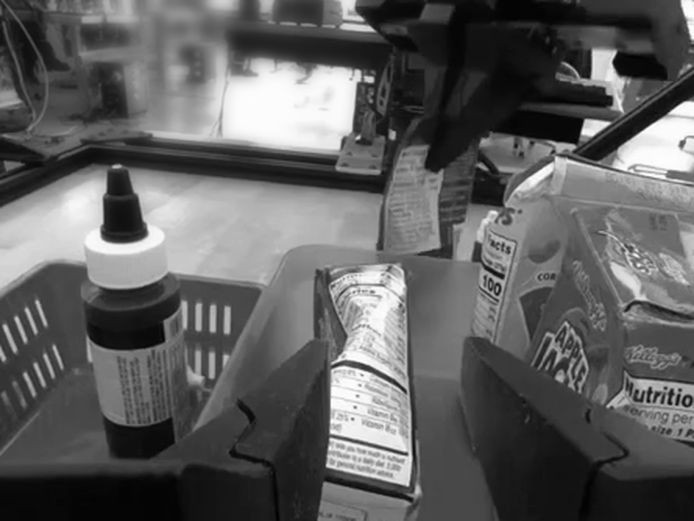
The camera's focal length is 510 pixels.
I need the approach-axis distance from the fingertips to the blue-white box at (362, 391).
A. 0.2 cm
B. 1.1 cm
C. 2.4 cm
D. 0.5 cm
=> C
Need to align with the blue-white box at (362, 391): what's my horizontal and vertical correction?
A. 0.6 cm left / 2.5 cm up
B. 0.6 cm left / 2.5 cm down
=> B
